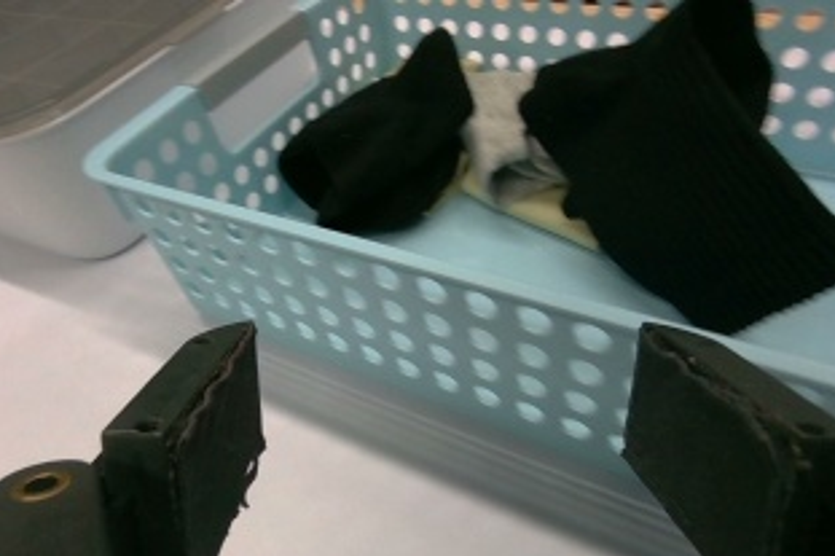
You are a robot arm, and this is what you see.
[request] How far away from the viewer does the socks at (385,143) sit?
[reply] 26.6 centimeters
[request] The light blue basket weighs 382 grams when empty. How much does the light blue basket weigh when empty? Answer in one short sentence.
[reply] The light blue basket weighs 382 grams when empty.
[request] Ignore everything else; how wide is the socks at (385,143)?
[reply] 9.2 centimeters
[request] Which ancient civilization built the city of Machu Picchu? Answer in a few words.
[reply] The Inca civilization
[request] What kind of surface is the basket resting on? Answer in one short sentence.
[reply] It is resting on a plain white surface.
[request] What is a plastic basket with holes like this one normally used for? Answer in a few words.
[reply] Storing and organizing household items
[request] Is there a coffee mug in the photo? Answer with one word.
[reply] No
